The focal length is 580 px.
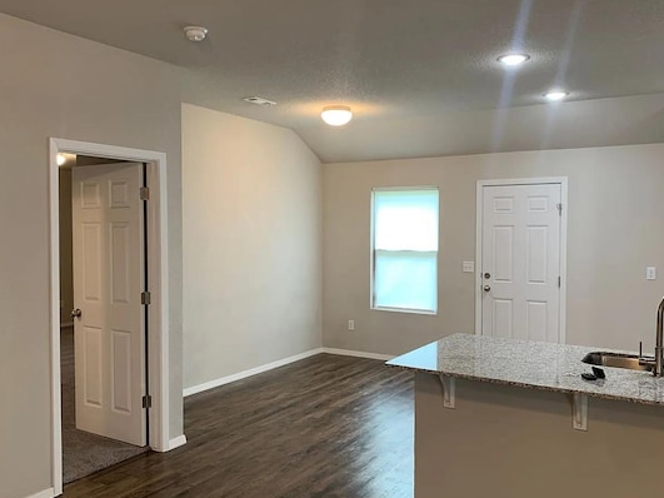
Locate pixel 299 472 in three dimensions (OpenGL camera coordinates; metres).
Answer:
(-0.21, -1.48, -3.83)

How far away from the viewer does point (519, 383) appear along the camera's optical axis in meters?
2.69

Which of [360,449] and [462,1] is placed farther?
[360,449]

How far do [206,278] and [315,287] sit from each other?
2.04 metres

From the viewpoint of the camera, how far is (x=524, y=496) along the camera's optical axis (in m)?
2.94

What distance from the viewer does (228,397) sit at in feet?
18.1

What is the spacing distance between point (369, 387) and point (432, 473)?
2.65 m

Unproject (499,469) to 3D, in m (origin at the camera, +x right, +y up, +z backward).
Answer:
(0.88, -1.15, -3.02)

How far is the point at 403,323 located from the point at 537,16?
179 inches

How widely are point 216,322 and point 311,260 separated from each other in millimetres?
1891

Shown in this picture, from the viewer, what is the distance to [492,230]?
648cm

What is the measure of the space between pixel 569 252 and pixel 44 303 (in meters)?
4.94

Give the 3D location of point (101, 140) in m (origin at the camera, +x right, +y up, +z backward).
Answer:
(-1.46, 0.68, -3.70)

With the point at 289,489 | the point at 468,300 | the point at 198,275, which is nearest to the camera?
the point at 289,489

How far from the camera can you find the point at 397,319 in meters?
7.09

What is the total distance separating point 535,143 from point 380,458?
12.2ft

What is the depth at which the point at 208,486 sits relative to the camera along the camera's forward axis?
361cm

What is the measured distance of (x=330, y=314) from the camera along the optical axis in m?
7.59

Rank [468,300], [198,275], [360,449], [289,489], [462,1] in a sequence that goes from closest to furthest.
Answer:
1. [462,1]
2. [289,489]
3. [360,449]
4. [198,275]
5. [468,300]

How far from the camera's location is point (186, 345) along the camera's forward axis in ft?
18.0

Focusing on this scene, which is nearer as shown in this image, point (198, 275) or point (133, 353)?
point (133, 353)

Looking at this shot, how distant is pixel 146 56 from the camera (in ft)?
12.9

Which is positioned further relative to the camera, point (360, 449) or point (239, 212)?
point (239, 212)
